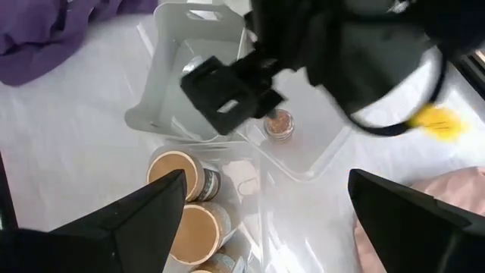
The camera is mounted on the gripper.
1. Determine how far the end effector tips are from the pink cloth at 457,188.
~287 mm
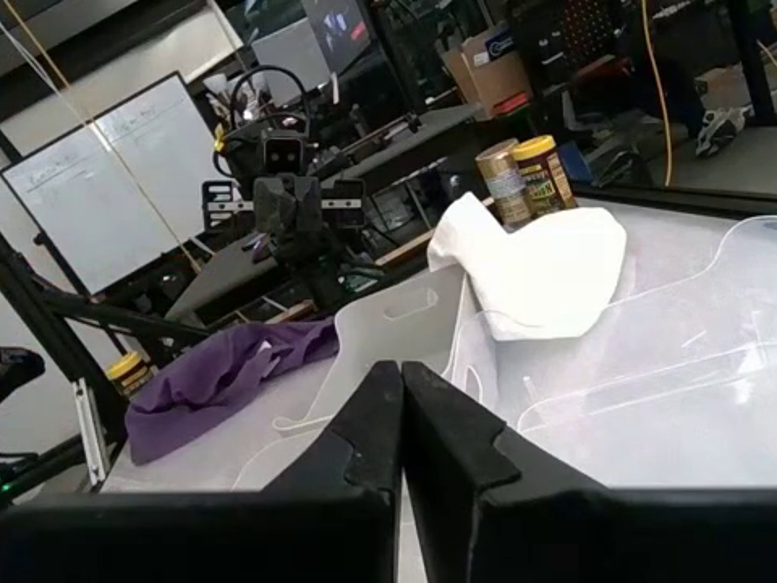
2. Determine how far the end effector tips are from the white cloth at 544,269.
~395 mm
